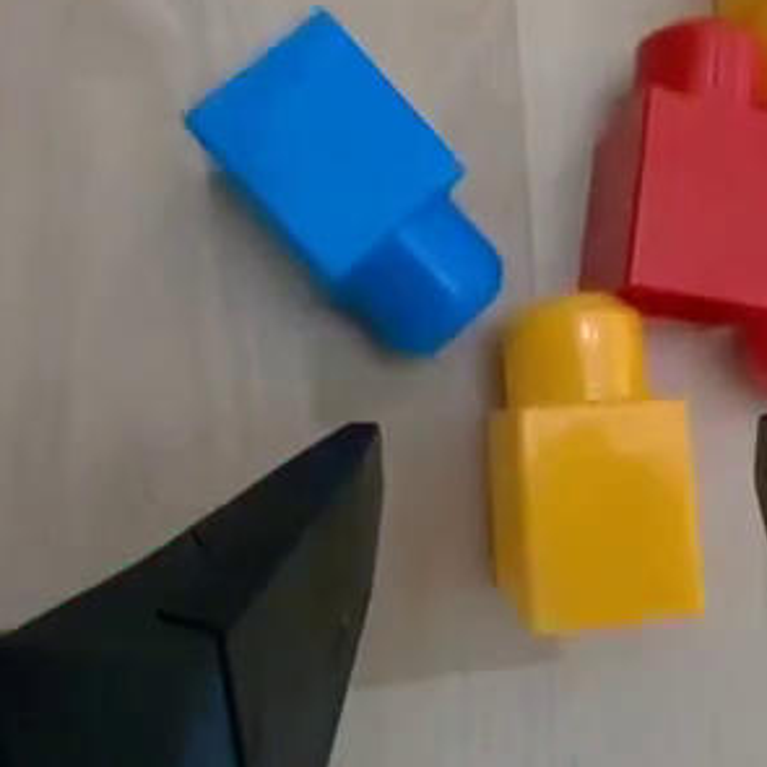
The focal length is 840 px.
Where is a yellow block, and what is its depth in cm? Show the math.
Pixel: (594, 477)
Edges: (575, 295), (602, 624)
Apparent span = √((602 − 575)² + (624 − 295)²) = 330 px
True span ≈ 5.6 cm
Distance from the camera = focal length × true span / apparent span = 840 × 5.6 / 330 = 14.3 cm
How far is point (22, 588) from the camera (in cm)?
15.1
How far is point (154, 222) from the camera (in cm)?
16.4
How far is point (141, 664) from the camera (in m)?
0.05
